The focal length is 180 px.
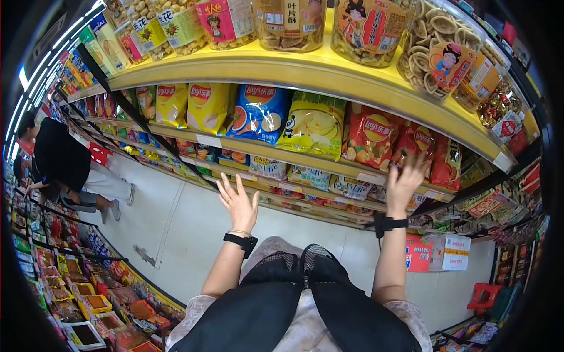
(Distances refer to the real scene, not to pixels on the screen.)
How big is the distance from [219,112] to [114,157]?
2179mm

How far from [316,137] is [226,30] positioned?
30.6cm

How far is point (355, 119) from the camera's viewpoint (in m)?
0.407

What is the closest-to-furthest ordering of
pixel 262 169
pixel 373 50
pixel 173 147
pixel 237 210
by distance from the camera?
pixel 373 50 → pixel 237 210 → pixel 262 169 → pixel 173 147

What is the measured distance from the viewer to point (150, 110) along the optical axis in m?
0.514

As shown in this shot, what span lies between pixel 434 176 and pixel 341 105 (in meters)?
0.353

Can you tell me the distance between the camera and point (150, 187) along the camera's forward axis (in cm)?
152.9

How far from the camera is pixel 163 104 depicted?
469mm

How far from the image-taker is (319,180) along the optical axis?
0.650 m

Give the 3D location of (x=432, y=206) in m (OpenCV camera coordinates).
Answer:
(0.714, 0.175, 0.601)

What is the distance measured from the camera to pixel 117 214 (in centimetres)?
134.5

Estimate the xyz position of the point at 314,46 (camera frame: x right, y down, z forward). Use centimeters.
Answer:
(5.2, -18.2, 22.1)

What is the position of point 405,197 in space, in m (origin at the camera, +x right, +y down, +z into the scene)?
(0.305, 0.068, 0.356)

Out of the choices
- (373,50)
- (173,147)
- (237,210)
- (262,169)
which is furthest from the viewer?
(173,147)

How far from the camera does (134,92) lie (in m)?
0.478

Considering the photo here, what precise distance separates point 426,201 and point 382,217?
1.407 ft

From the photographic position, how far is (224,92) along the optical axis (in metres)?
0.430

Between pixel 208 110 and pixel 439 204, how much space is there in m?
0.981

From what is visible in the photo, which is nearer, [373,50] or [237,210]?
[373,50]

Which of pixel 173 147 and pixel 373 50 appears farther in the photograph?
pixel 173 147

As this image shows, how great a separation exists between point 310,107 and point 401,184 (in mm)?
284

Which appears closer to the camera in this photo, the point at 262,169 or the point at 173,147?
the point at 262,169

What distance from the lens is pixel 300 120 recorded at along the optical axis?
0.414 meters
